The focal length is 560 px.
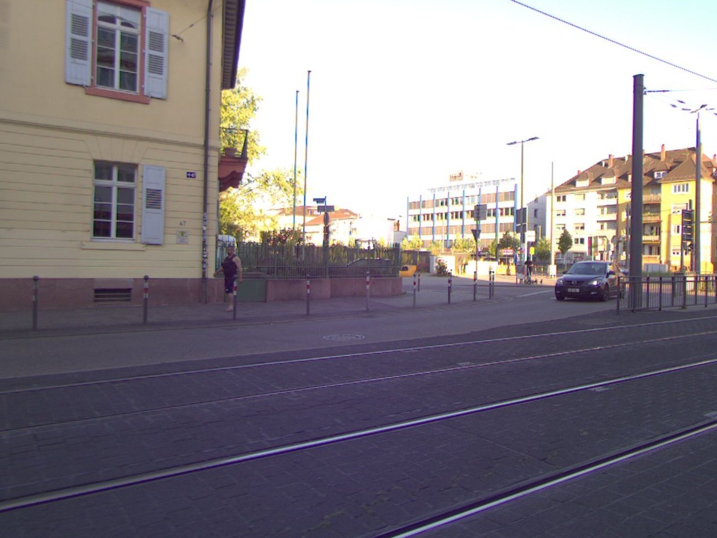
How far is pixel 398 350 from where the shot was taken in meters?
8.33

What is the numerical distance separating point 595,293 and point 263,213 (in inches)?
1829

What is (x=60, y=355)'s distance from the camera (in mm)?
7947

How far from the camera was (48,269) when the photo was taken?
45.4 ft

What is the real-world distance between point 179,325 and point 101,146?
5802 mm

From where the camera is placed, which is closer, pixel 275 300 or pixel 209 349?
pixel 209 349

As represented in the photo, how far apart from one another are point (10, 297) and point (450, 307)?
11291mm

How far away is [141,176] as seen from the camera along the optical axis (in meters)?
14.8

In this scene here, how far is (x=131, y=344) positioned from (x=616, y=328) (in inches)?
356

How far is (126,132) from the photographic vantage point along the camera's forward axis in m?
14.6

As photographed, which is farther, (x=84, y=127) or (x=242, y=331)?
(x=84, y=127)

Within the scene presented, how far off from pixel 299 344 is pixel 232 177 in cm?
1363

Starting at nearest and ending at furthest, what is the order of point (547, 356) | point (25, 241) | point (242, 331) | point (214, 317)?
point (547, 356)
point (242, 331)
point (214, 317)
point (25, 241)

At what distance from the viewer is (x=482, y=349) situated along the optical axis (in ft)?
27.5

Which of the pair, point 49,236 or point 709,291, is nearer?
point 49,236

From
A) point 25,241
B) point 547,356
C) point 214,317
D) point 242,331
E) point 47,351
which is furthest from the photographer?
point 25,241

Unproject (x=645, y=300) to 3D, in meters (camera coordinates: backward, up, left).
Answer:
(-15.38, -0.83, -7.96)

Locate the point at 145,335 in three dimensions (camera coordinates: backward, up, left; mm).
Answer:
(-10040, -1144, 3815)

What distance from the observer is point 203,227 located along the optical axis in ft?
51.8

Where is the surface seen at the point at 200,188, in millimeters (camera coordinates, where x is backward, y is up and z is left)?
(-15704, 2193, 4457)

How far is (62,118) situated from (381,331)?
31.5 feet

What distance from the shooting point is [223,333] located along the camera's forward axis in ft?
34.7

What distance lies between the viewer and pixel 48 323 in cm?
1110
